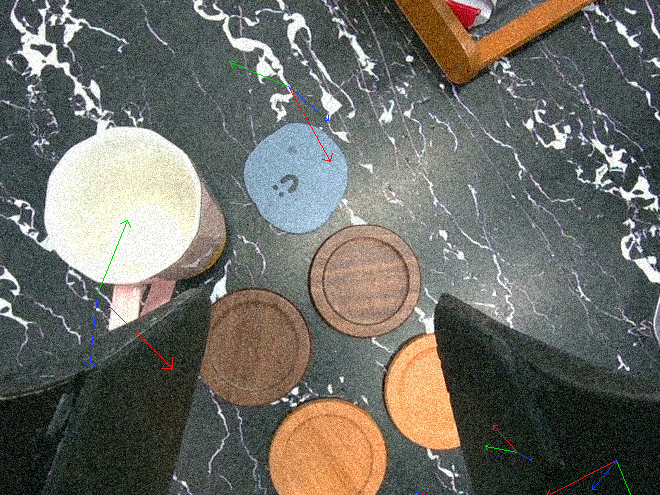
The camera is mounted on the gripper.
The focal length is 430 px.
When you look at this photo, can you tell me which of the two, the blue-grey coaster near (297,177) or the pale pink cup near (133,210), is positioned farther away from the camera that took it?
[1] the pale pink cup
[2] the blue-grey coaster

2

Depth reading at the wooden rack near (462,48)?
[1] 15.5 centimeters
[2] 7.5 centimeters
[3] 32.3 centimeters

3

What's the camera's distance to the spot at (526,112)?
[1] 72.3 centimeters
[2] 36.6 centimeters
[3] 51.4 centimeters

2

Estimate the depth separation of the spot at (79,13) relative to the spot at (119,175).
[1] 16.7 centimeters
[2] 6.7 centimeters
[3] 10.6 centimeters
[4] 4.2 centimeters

3

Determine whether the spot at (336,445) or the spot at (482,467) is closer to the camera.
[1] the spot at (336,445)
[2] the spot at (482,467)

2

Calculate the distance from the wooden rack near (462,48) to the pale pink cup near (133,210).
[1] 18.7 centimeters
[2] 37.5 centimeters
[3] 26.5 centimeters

3

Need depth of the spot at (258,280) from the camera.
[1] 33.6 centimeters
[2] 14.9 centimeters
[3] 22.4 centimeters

1

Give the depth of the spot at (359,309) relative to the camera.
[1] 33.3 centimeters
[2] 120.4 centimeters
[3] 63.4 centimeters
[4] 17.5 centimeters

1

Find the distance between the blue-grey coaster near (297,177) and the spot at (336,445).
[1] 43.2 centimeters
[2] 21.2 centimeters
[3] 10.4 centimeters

2

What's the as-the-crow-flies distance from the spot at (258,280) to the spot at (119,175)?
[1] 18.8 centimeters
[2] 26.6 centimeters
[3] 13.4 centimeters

3

